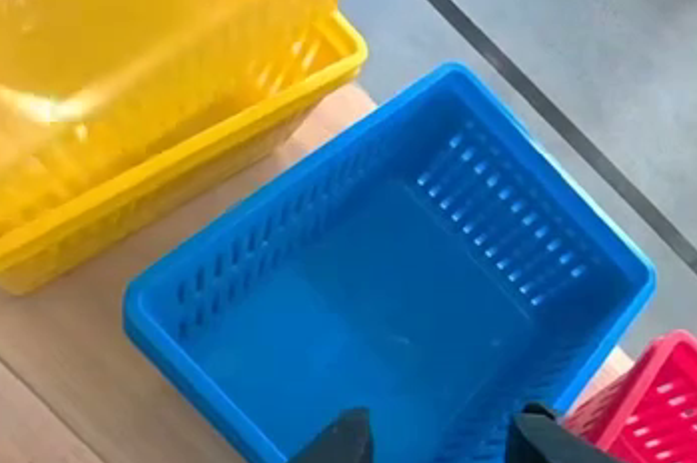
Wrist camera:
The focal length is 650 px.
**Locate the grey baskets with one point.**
This photo doesn't show any grey baskets.

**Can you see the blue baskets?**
yes

